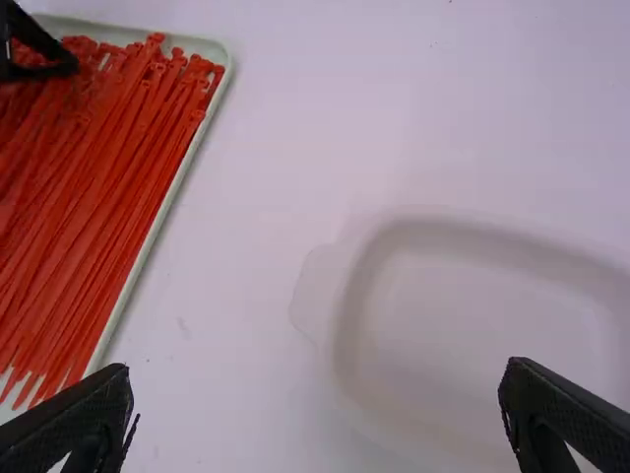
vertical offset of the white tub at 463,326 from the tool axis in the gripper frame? 8.8 cm down
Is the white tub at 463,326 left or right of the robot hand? right
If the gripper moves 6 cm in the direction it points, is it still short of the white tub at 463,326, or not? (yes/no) yes
